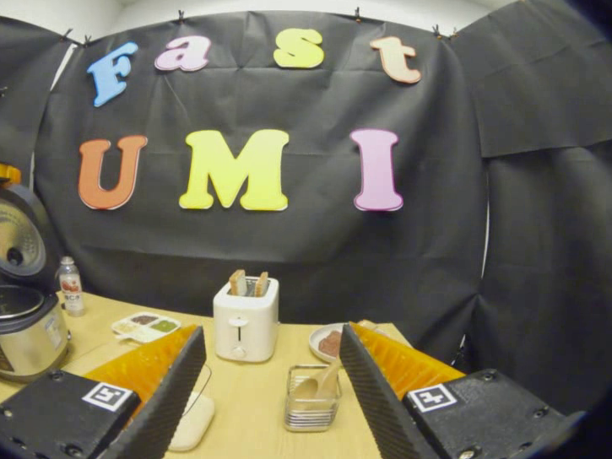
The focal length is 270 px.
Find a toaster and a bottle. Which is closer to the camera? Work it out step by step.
Toaster: pixel (244, 313), depth ~ 50.1 cm
Bottle: pixel (67, 271), depth ~ 59.3 cm
Compare the depths: 50.1 < 59.3
Closer to the camera: toaster
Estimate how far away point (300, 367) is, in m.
0.373
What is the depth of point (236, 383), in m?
0.425
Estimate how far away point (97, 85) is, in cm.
84.4
